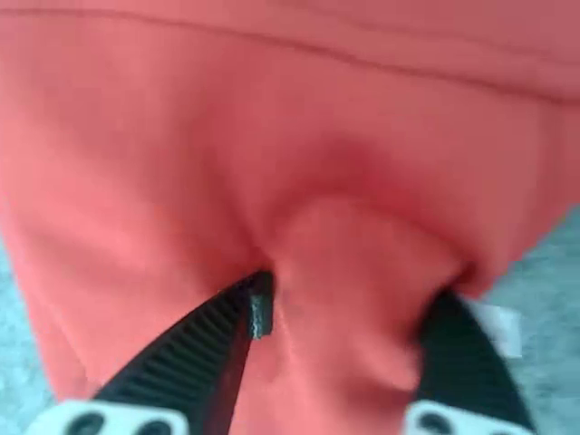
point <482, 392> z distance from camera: 82 mm.
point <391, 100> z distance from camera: 104 mm.
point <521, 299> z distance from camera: 113 mm.
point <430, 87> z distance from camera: 101 mm.
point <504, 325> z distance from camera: 116 mm.
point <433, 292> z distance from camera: 110 mm.
